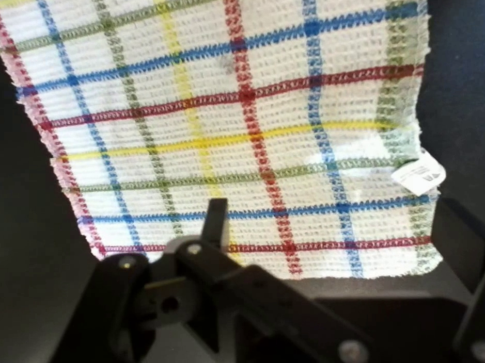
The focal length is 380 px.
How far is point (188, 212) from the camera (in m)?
0.288
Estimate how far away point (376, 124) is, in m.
0.207
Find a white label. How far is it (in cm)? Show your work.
Position in the image: (419, 173)
Endpoints: (406, 188), (435, 159)
Size in pixels = sqrt((435 - 406)^2 + (188 - 159)^2) = 41 px
True size ≈ 2.5 cm
Distance from the camera = focal length * true size / size in pixels = 380 * 2.5 / 41 = 23.2 cm
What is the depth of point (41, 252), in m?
0.366
